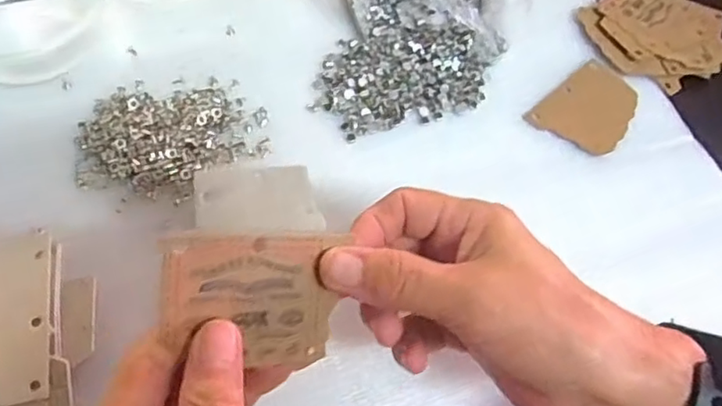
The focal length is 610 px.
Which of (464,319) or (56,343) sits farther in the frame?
(56,343)

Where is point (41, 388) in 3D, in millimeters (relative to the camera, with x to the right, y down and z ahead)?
(-151, 87, 285)

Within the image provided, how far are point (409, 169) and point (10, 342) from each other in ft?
0.784

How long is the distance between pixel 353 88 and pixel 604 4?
0.216m

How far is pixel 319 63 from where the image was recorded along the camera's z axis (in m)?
0.420

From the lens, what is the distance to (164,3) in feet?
1.433

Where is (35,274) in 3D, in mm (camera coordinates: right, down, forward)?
(-167, 36, 306)

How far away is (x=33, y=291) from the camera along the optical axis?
301 millimetres

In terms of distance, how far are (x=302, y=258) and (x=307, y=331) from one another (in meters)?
0.030

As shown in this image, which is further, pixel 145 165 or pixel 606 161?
pixel 606 161

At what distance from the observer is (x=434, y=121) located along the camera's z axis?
0.404 metres

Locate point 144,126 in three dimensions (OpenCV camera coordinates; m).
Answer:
(-0.133, -0.047, 0.366)

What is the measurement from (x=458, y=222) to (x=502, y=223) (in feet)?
0.062

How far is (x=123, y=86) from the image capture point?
39.6 centimetres

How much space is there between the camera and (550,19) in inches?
17.86

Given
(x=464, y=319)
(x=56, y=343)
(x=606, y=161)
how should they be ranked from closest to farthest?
1. (x=464, y=319)
2. (x=56, y=343)
3. (x=606, y=161)

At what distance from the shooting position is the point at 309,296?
251 millimetres

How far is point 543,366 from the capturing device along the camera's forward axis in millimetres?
232

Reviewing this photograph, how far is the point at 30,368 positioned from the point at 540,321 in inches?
9.15

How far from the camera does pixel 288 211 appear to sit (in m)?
0.271

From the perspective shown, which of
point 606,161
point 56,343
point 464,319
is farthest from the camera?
point 606,161

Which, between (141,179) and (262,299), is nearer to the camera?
(262,299)

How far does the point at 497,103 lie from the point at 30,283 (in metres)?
0.303
